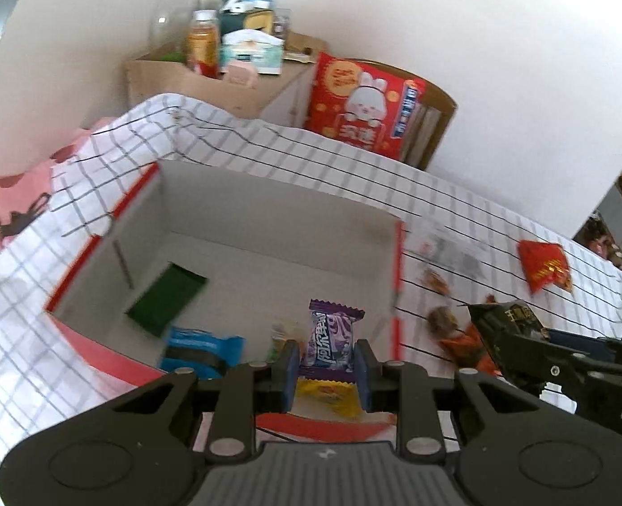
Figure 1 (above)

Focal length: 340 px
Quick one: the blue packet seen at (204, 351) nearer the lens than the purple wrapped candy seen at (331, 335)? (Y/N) N
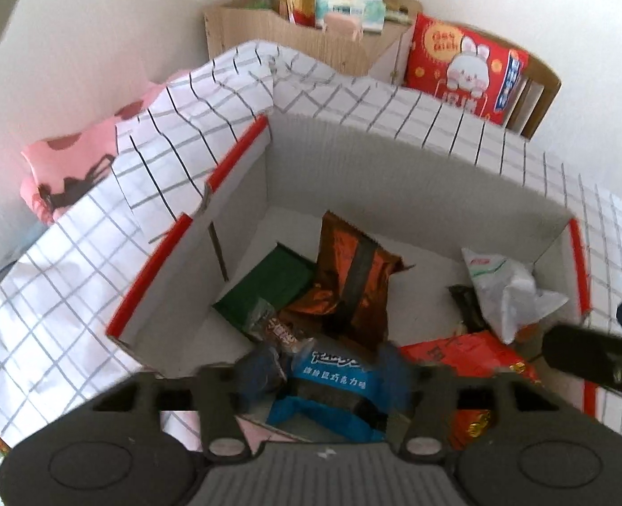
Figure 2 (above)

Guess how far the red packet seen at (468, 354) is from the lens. Seen from the camera, the red packet seen at (468, 354) lies at a depth of 17.4 centimeters.
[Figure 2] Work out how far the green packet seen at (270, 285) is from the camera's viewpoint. The camera sees the green packet seen at (270, 285) at a depth of 27.3 centimeters.
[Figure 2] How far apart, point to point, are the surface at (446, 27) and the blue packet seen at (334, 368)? Measured in 3D, the distance from the surface at (446, 27) to the blue packet seen at (334, 368) is 95.5 centimeters.
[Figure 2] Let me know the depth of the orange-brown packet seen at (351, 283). The orange-brown packet seen at (351, 283) is at a depth of 23.4 centimeters.
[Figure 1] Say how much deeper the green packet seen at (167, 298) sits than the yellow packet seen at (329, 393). How much farther the green packet seen at (167, 298) is than the yellow packet seen at (329, 393) from the camera: 5.1 centimeters.
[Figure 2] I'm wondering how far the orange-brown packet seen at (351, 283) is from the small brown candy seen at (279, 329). Straight-line distance, the small brown candy seen at (279, 329) to the orange-brown packet seen at (351, 283): 6.0 centimeters.
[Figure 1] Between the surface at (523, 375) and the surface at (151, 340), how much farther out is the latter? Relative to the camera, the surface at (151, 340) is deeper than the surface at (523, 375) by 15.9 centimeters.
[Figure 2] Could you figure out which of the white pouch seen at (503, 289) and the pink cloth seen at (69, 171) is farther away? Of the pair the white pouch seen at (503, 289) and the pink cloth seen at (69, 171), the one farther out is the pink cloth.
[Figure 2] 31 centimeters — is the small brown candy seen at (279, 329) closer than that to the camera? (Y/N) Y
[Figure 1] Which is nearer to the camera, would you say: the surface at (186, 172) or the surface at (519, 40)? From the camera's viewpoint, the closer of the surface at (186, 172) and the surface at (519, 40) is the surface at (186, 172).
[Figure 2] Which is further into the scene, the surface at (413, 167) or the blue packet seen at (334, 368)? Comparing how far the surface at (413, 167) and the blue packet seen at (334, 368) are from the camera, the farther is the surface at (413, 167).
